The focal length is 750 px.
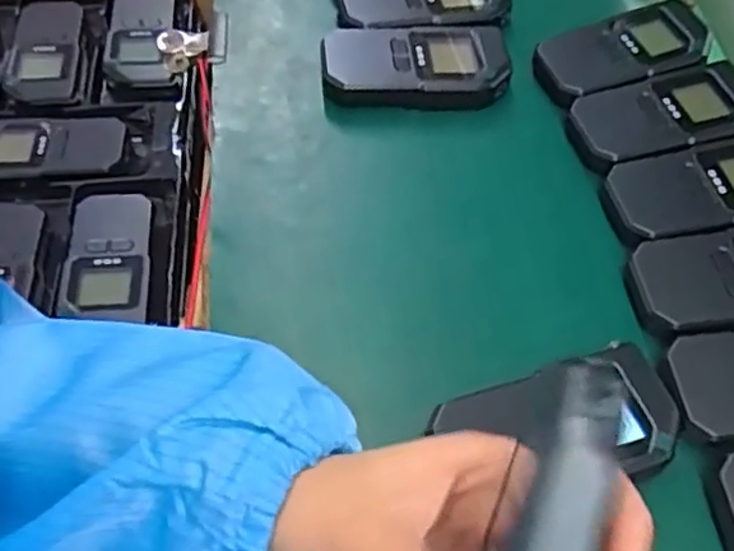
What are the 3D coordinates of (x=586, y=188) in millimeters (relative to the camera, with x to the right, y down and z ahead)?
(130, -52, 440)

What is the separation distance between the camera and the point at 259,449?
9.94 inches

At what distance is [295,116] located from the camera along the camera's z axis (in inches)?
17.77

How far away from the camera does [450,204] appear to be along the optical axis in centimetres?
42.6

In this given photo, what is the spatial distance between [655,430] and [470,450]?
13.0cm

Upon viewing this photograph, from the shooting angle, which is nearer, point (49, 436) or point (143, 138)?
point (49, 436)

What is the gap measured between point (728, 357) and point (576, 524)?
0.220m

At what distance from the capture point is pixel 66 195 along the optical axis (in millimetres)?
538

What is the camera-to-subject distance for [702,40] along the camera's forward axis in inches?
18.84

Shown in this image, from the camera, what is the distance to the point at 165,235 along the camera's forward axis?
546mm

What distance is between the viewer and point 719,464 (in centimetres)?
33.4

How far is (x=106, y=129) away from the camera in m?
0.554

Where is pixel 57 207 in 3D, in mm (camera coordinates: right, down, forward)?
(-222, -49, 544)

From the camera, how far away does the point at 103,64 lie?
592 millimetres

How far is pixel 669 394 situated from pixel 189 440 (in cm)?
22.1

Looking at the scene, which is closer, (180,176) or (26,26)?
(180,176)

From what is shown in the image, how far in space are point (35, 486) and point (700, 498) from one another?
0.282 metres

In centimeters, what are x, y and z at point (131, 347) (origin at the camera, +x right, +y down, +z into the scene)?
(-10.3, 3.2, 33.2)

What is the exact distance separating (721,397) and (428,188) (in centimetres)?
18.7

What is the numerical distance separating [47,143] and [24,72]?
0.277ft

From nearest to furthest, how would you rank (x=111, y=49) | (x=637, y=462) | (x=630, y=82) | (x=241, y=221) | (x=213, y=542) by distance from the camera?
(x=213, y=542), (x=637, y=462), (x=241, y=221), (x=630, y=82), (x=111, y=49)

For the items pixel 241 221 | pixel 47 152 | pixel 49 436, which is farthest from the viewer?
pixel 47 152

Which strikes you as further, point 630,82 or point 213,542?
point 630,82
